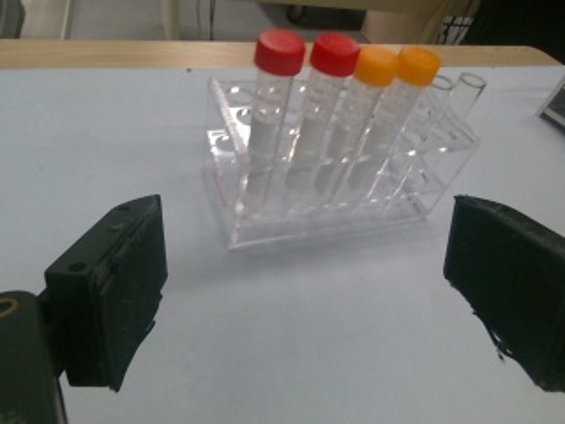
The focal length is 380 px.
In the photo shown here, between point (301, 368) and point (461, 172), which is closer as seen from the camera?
point (301, 368)

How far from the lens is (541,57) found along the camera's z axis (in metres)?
0.62

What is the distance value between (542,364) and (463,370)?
0.16 m

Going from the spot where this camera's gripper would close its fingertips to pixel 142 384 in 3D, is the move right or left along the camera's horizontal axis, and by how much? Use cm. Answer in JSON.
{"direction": "left", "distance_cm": 7.1}

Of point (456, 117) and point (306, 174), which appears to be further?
point (456, 117)

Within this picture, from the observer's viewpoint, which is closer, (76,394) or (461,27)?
(76,394)

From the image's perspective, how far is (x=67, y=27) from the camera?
5.790 feet

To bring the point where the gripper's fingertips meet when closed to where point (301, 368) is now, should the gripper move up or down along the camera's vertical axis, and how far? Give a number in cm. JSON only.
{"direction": "down", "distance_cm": 7.8}

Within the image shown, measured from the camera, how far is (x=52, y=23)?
175.6 cm

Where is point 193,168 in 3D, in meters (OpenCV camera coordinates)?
(-0.066, -0.032, 0.282)

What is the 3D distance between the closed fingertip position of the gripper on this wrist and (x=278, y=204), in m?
0.13

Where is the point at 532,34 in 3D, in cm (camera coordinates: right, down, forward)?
(78.7, -56.0, 123.5)

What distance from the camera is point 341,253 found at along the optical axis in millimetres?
254

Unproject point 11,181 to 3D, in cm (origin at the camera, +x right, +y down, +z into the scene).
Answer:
(-17.8, -2.0, 24.2)

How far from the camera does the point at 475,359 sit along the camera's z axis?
0.723 ft

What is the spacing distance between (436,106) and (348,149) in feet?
0.28

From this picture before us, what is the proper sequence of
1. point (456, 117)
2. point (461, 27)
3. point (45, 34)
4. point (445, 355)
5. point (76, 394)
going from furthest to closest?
point (461, 27) > point (45, 34) > point (456, 117) > point (445, 355) > point (76, 394)

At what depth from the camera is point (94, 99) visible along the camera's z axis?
316mm

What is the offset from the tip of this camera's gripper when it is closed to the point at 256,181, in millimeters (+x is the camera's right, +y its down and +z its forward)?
(-20, -19, 104)

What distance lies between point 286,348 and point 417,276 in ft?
0.34

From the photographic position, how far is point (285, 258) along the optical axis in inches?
9.55

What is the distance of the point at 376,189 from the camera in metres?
0.25

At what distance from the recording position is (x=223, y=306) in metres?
0.21

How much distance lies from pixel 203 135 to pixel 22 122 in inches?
5.39

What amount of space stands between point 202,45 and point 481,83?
1.112ft

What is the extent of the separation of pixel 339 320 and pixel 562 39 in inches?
52.76

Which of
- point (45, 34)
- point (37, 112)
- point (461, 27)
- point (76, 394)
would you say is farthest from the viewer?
point (461, 27)
